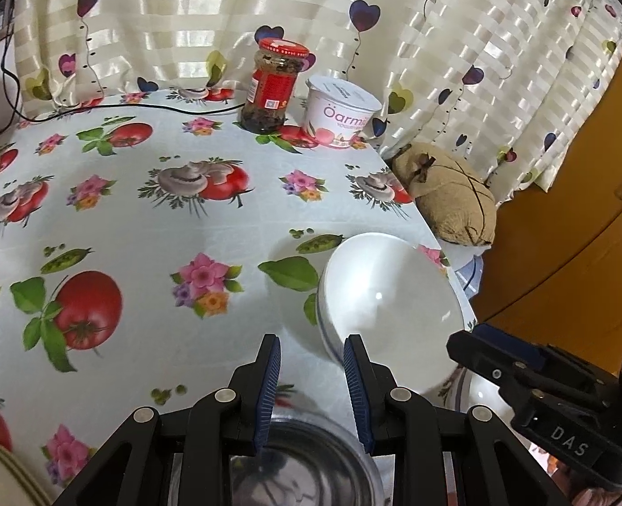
Is point (305, 273) set back farther from the camera than point (255, 375)? Write 1 for yes and 0 for no.
Answer:
1
What depth does the camera see point (335, 459) at, in inches? Number only.
Answer:
5.2
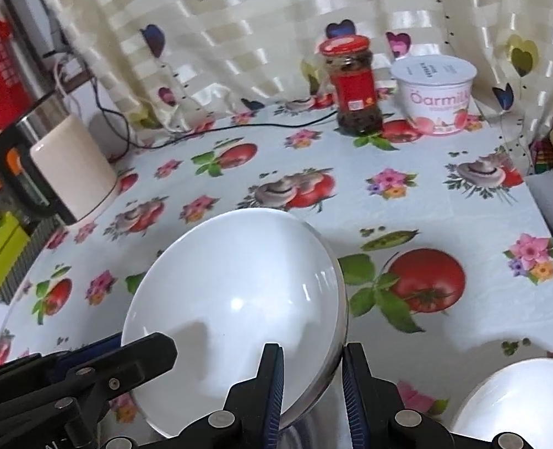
Is point (388, 83) set back farther from the camera than point (179, 443)? Write 1 for yes and 0 for no.
Answer:
1
What depth does the camera see point (233, 44) at, in inches? Number only.
Answer:
19.7
